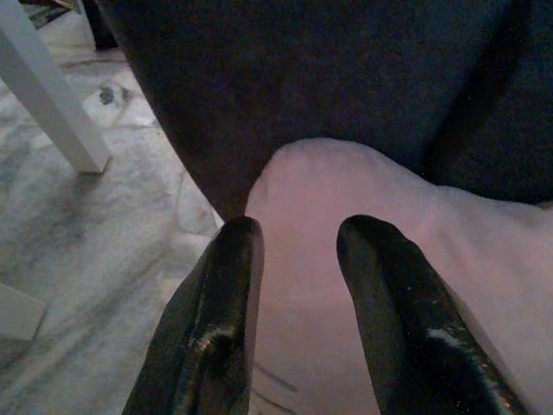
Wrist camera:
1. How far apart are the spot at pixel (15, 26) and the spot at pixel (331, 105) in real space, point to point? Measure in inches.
Approx. 17.1 in.
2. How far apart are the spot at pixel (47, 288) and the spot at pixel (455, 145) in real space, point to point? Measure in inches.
Approx. 23.6 in.
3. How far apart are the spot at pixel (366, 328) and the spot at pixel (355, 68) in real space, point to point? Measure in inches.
Approx. 6.9 in.
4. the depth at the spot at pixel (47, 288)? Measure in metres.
Approx. 0.543 m.
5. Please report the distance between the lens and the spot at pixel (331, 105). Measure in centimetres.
Approx. 24.1 cm.
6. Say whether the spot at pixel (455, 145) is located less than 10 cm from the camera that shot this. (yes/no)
No.
